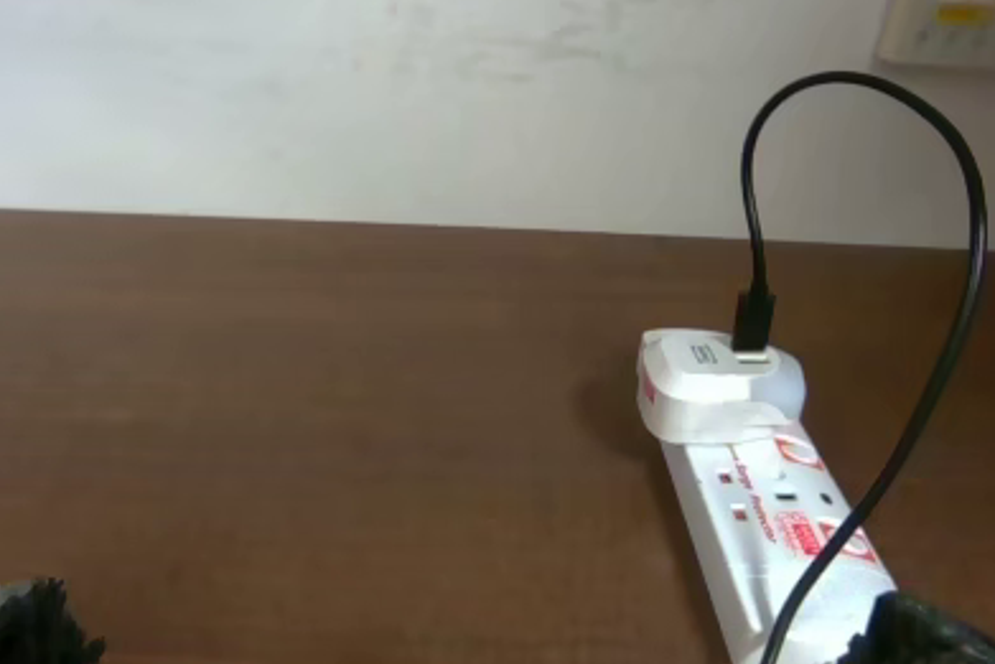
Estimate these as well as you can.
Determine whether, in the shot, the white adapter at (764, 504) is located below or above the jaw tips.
The white adapter at (764, 504) appears above the jaw tips in the shot.

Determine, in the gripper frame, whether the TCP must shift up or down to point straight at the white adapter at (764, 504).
It's down in the gripper's frame.

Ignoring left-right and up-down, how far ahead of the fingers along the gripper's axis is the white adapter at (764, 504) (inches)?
Roughly 7.8 in ahead of the tips.

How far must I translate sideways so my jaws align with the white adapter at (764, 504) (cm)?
Just about 11.6 cm to the right.

